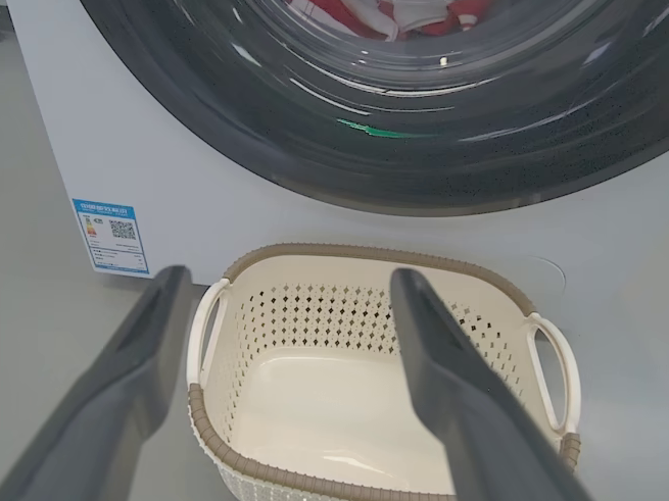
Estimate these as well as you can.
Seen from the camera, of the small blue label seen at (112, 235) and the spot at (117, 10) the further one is the small blue label seen at (112, 235).
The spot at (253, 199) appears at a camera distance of 0.488 metres.
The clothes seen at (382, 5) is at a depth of 0.424 metres.
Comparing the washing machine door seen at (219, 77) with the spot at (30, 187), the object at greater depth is the spot at (30, 187).
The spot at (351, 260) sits 0.499 metres from the camera.
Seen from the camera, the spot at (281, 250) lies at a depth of 0.482 metres.
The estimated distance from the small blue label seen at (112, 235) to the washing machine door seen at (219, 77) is 0.260 metres.
